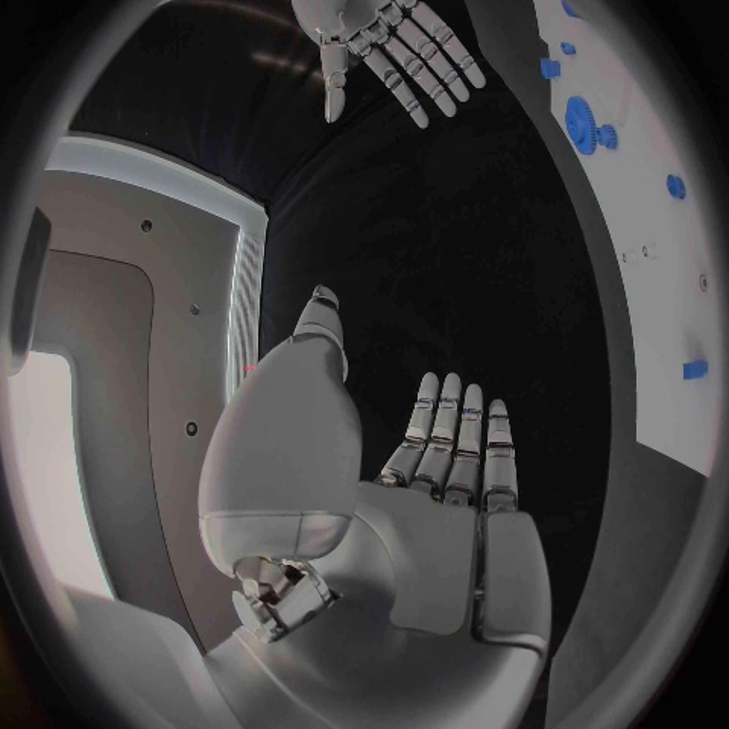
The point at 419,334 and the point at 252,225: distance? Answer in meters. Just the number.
1.443
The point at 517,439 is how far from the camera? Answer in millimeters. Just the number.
427
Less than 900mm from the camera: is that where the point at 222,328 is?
no
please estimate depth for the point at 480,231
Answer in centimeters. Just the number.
50.0
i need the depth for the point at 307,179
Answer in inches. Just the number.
42.4
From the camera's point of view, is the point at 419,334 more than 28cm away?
yes
